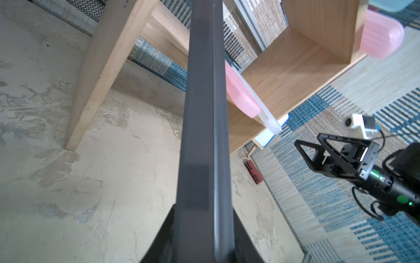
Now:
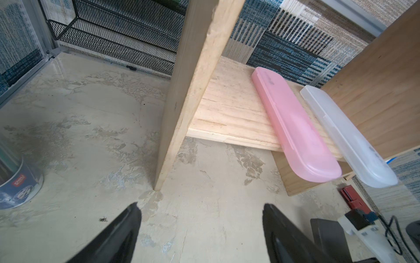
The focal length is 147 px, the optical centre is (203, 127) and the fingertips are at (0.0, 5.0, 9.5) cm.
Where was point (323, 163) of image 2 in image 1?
[253, 100]
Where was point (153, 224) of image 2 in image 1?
[63, 189]
